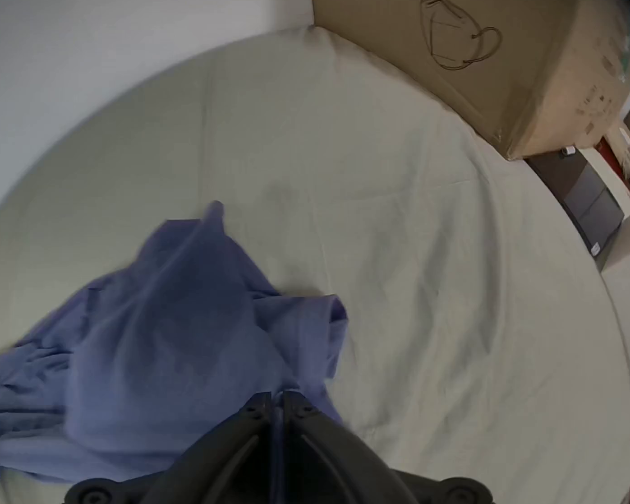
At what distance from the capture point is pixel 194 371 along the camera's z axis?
0.147 meters

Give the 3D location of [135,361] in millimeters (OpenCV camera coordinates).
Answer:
(-130, 77, 142)

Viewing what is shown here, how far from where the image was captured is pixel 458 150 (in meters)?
0.264

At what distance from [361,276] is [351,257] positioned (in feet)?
0.056

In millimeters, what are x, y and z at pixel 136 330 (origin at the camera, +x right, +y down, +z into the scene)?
(-132, 56, 151)

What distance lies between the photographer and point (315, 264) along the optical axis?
0.665ft

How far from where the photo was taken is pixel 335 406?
15.5 cm

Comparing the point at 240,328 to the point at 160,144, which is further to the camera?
the point at 160,144

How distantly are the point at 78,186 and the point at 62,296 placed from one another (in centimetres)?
19.5

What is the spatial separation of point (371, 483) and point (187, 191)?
277mm

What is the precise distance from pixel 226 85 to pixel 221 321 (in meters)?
0.377

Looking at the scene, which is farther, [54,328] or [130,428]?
[54,328]

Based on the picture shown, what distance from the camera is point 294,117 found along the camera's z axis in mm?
289

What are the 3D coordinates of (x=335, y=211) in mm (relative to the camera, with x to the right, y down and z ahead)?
(18, -36, 224)

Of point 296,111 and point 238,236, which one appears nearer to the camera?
point 238,236

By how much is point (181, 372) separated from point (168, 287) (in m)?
0.064

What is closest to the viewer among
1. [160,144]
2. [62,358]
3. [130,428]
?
[130,428]

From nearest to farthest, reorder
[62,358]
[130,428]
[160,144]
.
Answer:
[130,428]
[62,358]
[160,144]

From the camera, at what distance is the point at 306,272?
0.655 feet

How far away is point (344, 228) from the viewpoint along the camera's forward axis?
217mm

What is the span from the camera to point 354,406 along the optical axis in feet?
0.508

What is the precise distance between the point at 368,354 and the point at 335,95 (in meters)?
0.317

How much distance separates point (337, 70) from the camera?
1.150ft
